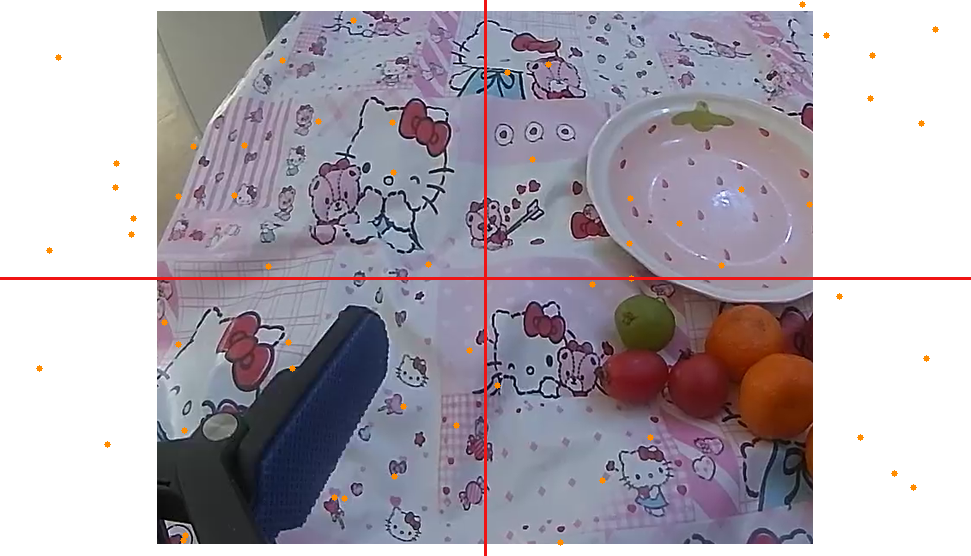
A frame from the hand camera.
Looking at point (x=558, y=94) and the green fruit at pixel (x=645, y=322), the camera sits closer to the green fruit at pixel (x=645, y=322).
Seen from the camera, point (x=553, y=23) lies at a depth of 18.6in.
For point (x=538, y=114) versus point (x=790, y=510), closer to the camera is point (x=790, y=510).
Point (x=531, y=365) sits 11.0in from the camera.
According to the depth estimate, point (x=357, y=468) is 9.6in from the camera.
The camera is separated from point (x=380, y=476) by 9.6in.
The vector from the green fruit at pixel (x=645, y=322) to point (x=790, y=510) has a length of 5.0in.
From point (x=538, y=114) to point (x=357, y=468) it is 10.9in.
